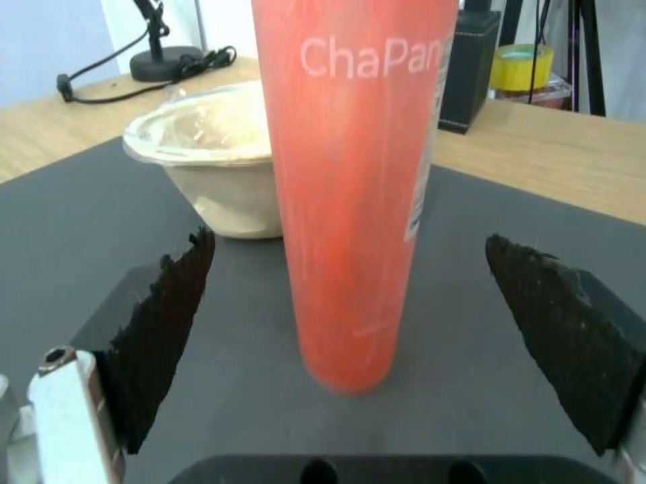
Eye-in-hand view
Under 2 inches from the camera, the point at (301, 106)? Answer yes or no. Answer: no
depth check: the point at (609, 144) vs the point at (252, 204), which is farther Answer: the point at (609, 144)
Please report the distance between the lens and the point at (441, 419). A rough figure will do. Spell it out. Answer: seven inches
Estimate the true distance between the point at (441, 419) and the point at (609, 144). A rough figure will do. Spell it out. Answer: fifteen inches
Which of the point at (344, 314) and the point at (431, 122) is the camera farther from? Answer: the point at (344, 314)
